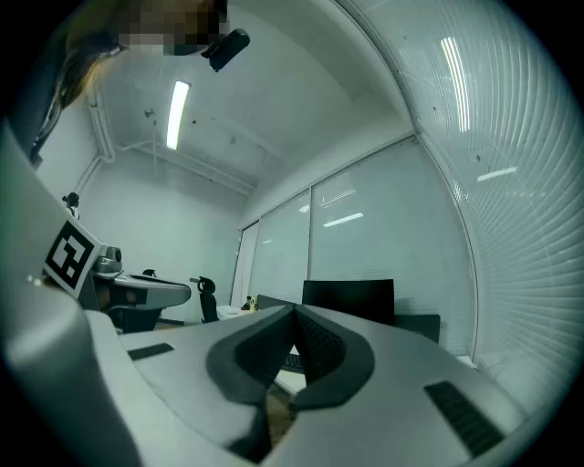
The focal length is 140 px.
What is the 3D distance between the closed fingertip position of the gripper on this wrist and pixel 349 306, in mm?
825

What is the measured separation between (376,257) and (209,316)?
60.85 inches

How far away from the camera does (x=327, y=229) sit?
51.42 inches

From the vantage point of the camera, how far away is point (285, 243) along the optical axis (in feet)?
5.784

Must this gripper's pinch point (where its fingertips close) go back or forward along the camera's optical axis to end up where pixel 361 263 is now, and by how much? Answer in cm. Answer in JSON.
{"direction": "forward", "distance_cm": 84.8}

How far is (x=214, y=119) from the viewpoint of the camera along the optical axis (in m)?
1.926

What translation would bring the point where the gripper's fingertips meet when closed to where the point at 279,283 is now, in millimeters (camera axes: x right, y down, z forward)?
(-159, 525, 1506)

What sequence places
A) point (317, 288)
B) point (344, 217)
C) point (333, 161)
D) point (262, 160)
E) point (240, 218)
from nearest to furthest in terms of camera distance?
point (317, 288) → point (344, 217) → point (333, 161) → point (262, 160) → point (240, 218)

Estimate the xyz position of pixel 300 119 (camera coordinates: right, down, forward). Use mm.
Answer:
(119, -1923, 1880)

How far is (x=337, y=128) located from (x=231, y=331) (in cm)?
228.4

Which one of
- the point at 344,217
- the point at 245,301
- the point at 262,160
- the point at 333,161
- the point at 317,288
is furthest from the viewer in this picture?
the point at 262,160

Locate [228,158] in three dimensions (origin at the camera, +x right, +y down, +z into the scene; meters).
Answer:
(-1.497, -1.785, 2.776)

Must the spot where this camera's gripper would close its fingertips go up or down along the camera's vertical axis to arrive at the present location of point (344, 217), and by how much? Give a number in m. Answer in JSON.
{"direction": "up", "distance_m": 0.214}

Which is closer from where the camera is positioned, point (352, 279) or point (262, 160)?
point (352, 279)

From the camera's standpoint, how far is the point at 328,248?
1232 mm

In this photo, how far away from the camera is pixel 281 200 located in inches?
83.84

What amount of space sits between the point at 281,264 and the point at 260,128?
92.72 inches

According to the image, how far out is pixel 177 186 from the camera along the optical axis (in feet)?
8.587

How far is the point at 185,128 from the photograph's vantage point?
1.971m

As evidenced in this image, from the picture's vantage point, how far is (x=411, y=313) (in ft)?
1.968

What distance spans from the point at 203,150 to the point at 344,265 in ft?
11.860

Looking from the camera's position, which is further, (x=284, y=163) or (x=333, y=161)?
(x=284, y=163)

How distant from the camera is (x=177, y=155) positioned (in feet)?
8.246

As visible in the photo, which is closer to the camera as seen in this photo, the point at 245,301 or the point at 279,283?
the point at 279,283

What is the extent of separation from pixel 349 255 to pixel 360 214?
0.353 m

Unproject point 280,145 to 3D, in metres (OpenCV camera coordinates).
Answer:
(-0.249, -1.746, 2.394)

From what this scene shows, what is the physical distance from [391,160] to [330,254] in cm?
98.2
